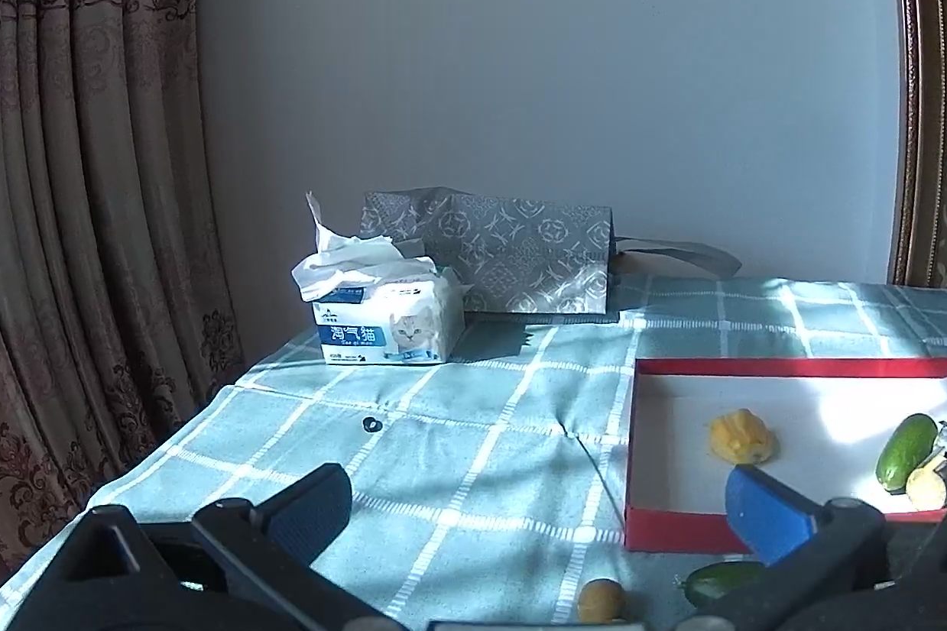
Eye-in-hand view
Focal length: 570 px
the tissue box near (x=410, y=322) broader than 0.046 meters yes
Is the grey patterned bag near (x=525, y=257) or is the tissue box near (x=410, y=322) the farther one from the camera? The grey patterned bag is the more distant one.
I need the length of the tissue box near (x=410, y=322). 0.147 meters end to end.
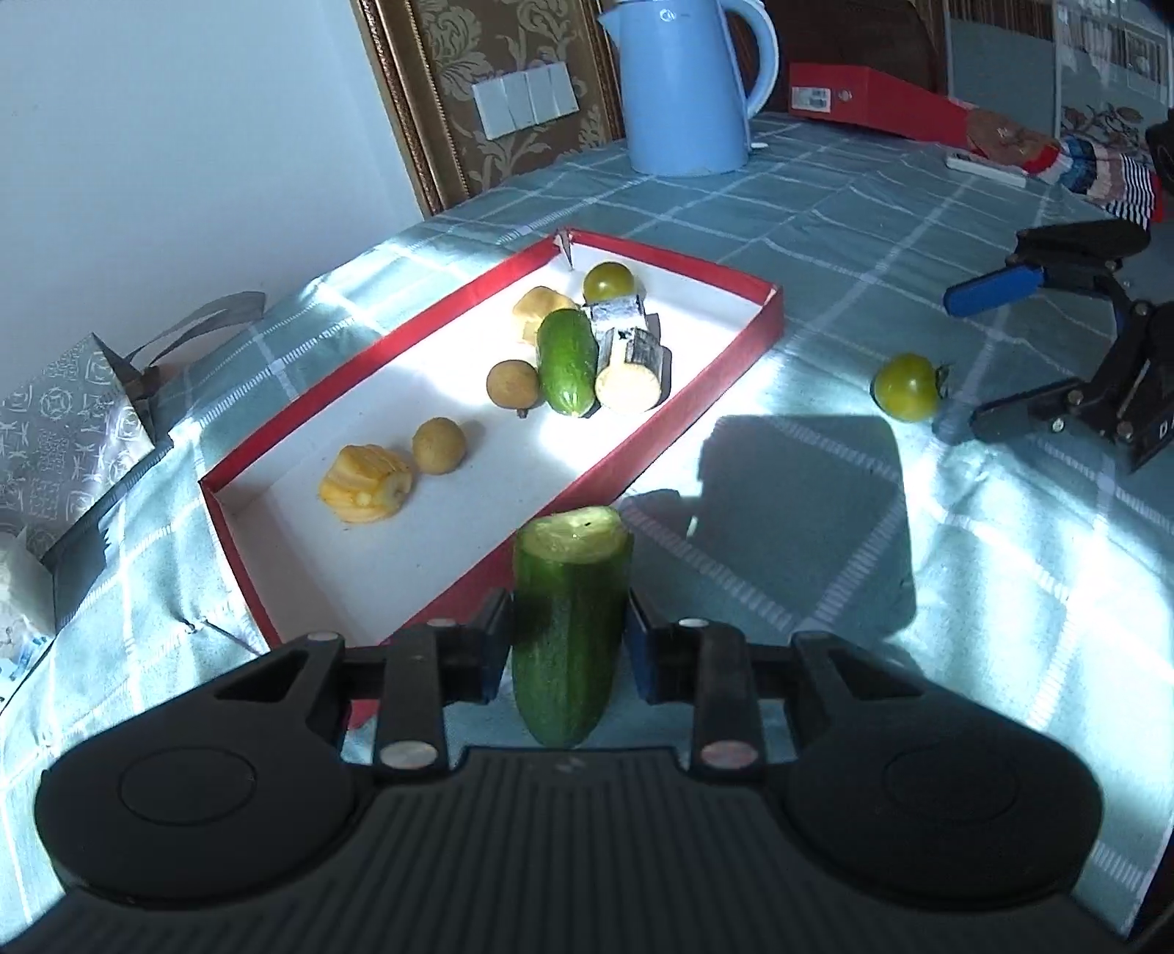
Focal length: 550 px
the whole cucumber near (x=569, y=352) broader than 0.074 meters no
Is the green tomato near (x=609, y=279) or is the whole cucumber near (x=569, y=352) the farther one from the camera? The green tomato is the more distant one.
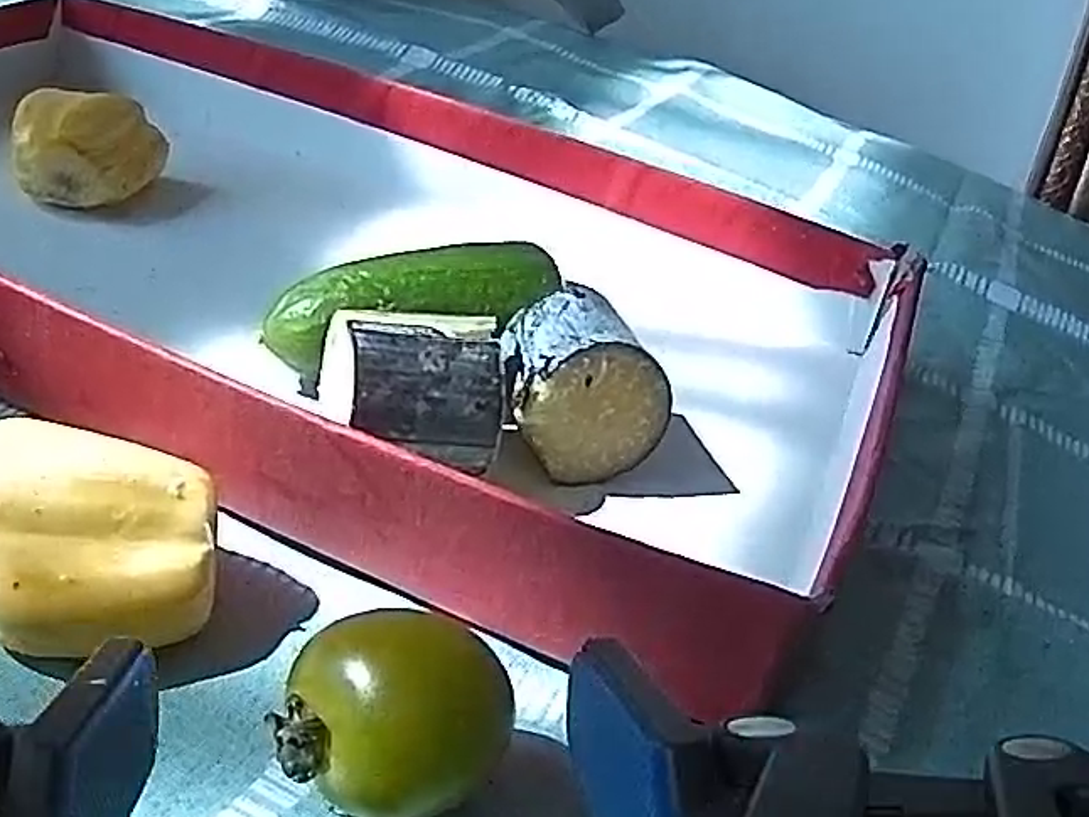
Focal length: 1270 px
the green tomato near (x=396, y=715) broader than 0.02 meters yes
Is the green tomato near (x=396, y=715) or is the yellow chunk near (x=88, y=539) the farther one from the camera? The yellow chunk is the more distant one.
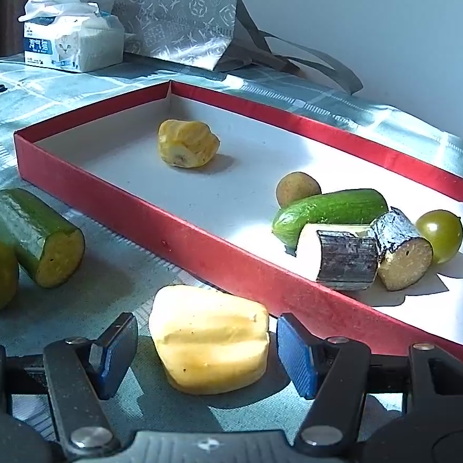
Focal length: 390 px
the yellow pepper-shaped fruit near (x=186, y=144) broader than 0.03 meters yes
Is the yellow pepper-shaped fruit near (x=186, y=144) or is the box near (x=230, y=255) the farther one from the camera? The yellow pepper-shaped fruit is the more distant one.
